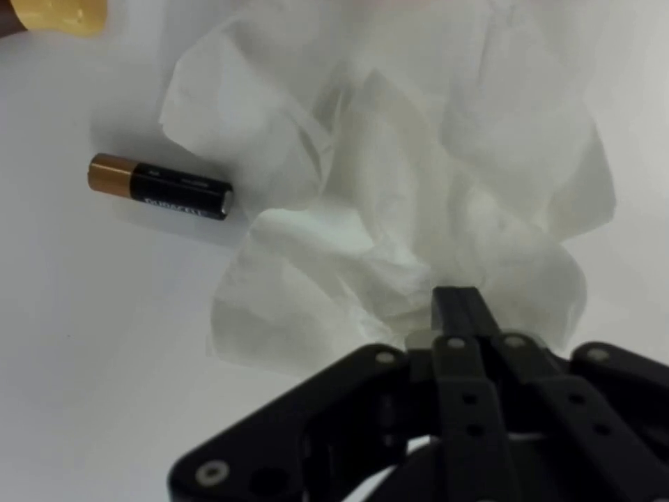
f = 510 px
(1) depth from camera for the tissue @ (398, 216)
(Unit: millimetres)
Solution: 159 mm
(2) Which sits further from the lens, pixel (269, 328) or pixel (527, 162)?
Solution: pixel (269, 328)
(3) i need the depth for pixel (570, 62)
(Unit: millimetres)
Solution: 157 mm
(4) what depth is pixel (456, 461) at
(Unit: millimetres)
Solution: 78 mm
(5) What's the camera's distance to pixel (177, 83)? (Unit: millimetres)
Solution: 164 mm
(6) depth of pixel (76, 271)
(Unit: millimetres)
Solution: 209 mm
(7) Compute the norm of the vector from pixel (3, 274) to the tissue @ (398, 216). (Unit: millimetres)
Solution: 163 mm
